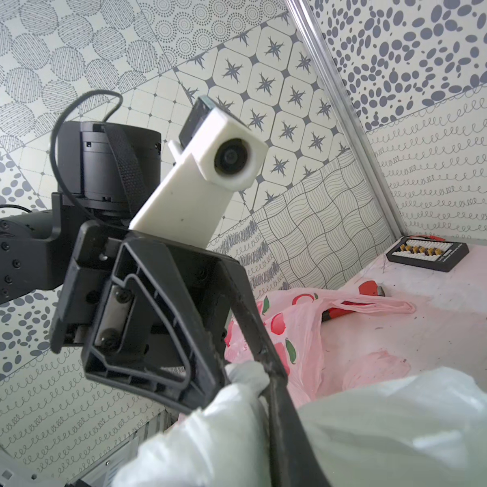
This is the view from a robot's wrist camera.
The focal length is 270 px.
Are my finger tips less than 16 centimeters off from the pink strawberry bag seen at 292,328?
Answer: Nope
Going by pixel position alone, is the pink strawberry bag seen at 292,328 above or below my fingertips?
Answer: Above
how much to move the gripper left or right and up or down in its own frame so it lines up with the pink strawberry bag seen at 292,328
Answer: Right: 6.1 centimeters, down: 22.9 centimeters
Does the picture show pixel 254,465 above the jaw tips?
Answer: Nope
